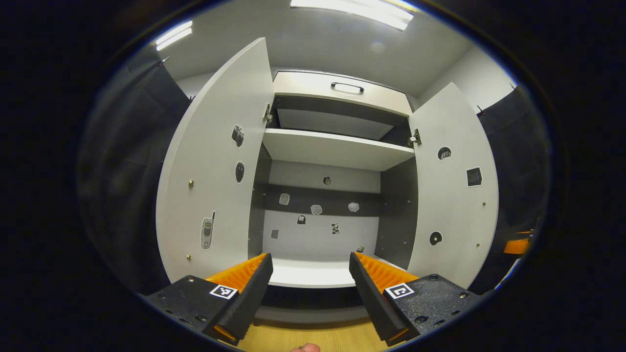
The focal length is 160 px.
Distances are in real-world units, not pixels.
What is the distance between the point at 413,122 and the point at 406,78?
0.805 m

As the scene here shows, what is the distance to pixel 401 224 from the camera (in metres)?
0.256

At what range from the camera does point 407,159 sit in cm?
26.6

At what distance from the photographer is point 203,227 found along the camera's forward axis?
0.288 ft

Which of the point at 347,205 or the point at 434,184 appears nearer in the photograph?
the point at 434,184

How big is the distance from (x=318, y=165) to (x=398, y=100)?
0.248 m

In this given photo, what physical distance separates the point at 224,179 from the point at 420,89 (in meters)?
1.186

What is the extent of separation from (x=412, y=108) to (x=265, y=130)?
0.294m

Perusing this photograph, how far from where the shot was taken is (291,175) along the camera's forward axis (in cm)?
36.0

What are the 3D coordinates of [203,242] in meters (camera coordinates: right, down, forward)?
(-0.079, 0.052, 0.084)

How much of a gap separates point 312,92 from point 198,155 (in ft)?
0.741

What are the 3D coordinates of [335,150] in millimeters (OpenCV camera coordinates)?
(40, -57, 269)

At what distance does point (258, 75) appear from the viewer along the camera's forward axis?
0.140m

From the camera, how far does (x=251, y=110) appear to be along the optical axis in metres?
0.153

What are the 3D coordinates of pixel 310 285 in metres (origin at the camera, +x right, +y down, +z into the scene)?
(-0.003, 0.176, 0.177)

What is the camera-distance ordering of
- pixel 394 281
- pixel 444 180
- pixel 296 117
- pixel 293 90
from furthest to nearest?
pixel 296 117 > pixel 293 90 > pixel 444 180 > pixel 394 281

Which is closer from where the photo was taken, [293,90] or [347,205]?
[293,90]

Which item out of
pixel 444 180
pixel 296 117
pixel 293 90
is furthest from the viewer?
pixel 296 117

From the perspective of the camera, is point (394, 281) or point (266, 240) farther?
point (266, 240)

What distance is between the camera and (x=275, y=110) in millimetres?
273

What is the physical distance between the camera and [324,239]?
1.164 ft

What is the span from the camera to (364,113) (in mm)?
264

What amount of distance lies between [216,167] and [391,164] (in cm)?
32.0
